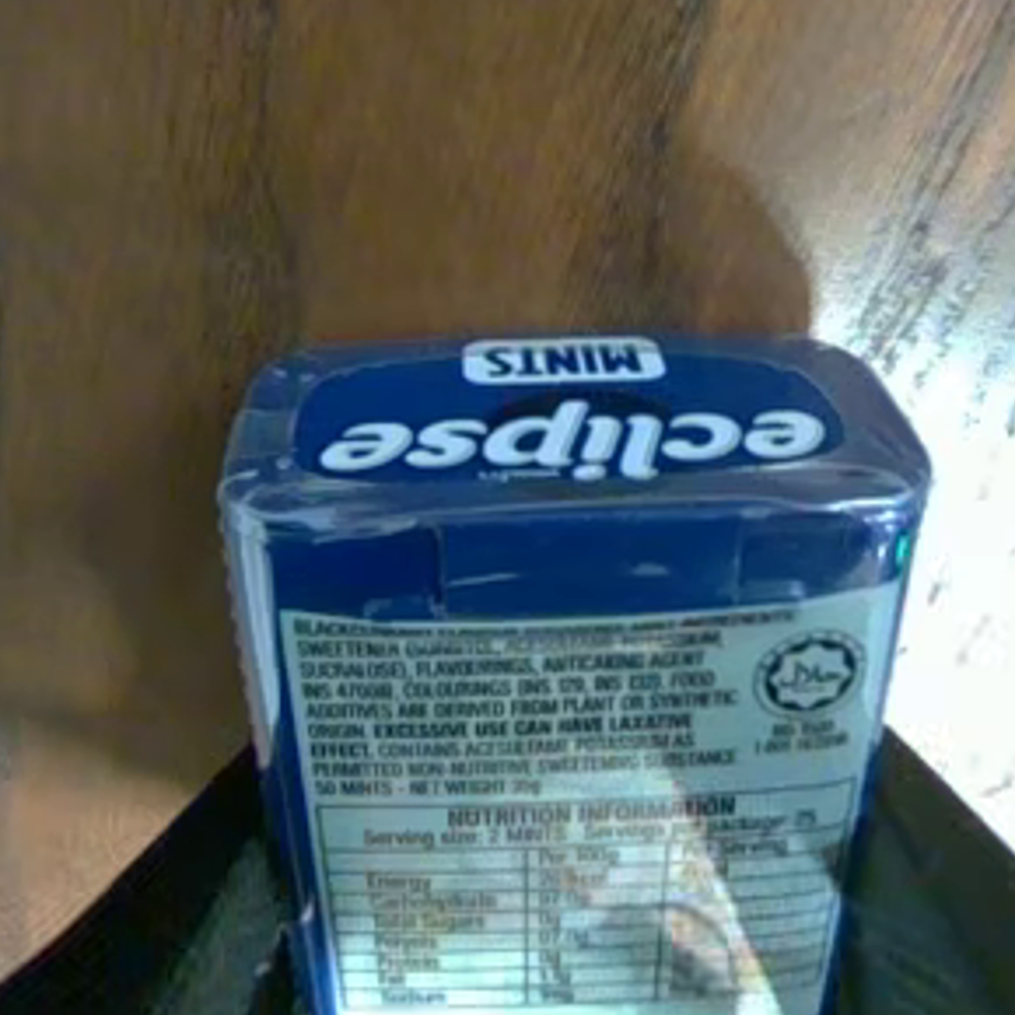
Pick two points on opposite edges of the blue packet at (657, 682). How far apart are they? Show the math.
Physical span ≈ 3.7 cm
Endpoints: (251, 686), (885, 680)
Span in the image = sqrt((885 - 251)^2 + (686 - 680)^2) = 634 px
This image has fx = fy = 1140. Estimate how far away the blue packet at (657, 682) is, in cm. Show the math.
Depth = focal length * physical span / span in the image = 1140 * 3.7 / 634 = 6.7 cm
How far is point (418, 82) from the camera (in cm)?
7.1
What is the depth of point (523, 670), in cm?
6.5
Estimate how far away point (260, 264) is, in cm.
7.5
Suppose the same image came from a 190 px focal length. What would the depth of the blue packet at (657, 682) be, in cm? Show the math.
Depth = focal length * physical span / span in the image = 190 * 3.7 / 634 = 1.1 cm
